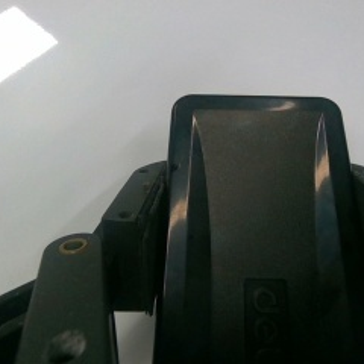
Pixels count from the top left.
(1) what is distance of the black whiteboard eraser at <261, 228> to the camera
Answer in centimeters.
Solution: 7.8 cm
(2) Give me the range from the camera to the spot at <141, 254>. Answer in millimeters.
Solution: 72 mm
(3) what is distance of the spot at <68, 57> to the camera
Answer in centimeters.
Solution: 15.5 cm
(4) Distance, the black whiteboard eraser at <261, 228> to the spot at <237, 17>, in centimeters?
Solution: 12.5 cm
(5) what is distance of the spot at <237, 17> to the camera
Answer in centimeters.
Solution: 16.1 cm
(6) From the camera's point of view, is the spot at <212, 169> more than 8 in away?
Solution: No
